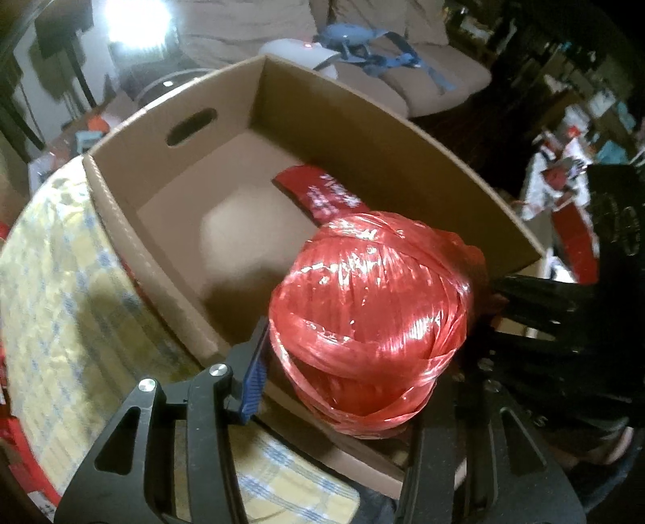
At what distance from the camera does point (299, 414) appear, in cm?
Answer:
Approx. 10.3cm.
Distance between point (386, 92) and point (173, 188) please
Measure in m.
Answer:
Approx. 0.669m.
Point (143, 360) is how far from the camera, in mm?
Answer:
Approx. 120mm.
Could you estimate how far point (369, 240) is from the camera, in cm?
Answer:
Approx. 9.6cm.
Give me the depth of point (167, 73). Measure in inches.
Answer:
Approx. 10.4in.
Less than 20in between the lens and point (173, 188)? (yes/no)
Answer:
Yes.
